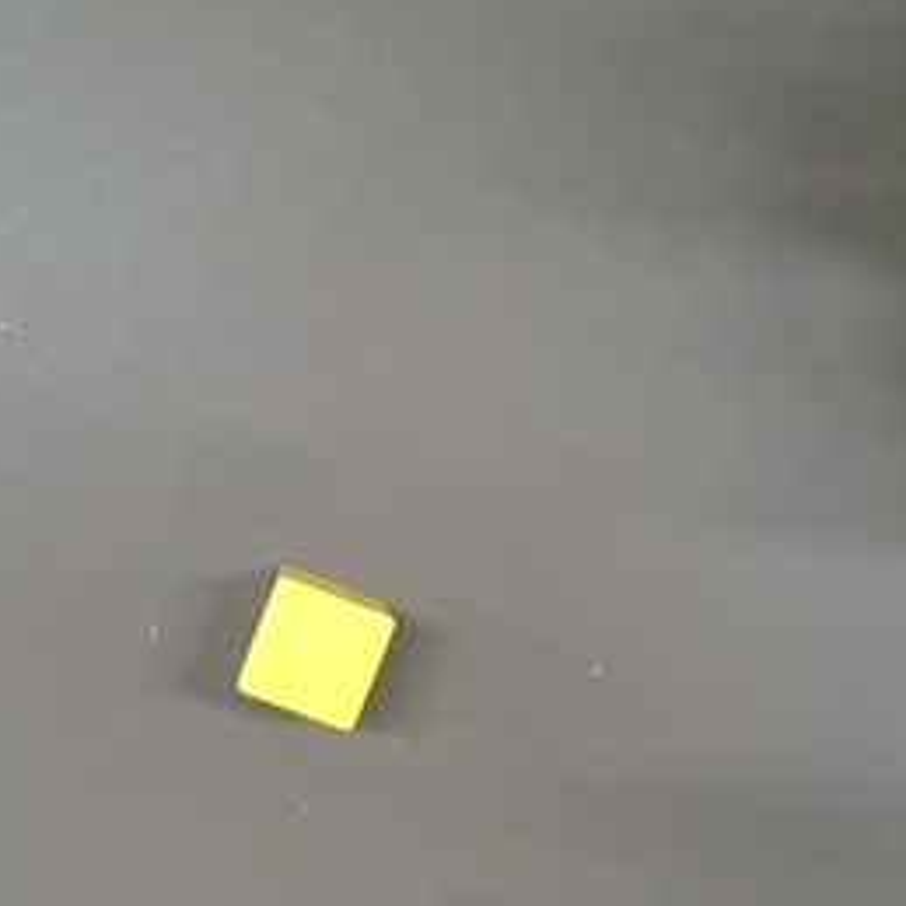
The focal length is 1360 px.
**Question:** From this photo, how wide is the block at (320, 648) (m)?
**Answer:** 0.054 m

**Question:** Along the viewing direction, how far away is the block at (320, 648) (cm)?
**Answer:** 54.0 cm

